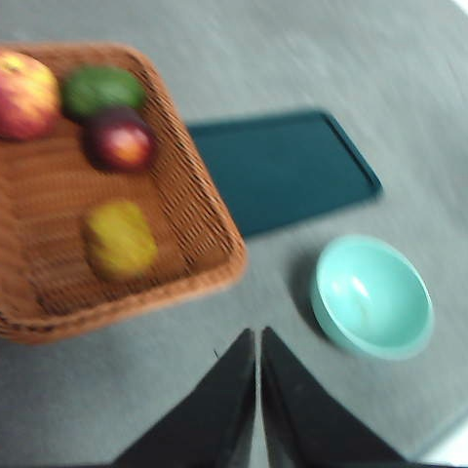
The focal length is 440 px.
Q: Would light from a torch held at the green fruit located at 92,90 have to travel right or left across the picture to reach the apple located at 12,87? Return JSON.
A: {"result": "left"}
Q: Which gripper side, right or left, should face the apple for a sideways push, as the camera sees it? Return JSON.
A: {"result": "left"}
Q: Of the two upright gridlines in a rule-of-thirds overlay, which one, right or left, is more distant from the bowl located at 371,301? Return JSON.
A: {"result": "left"}
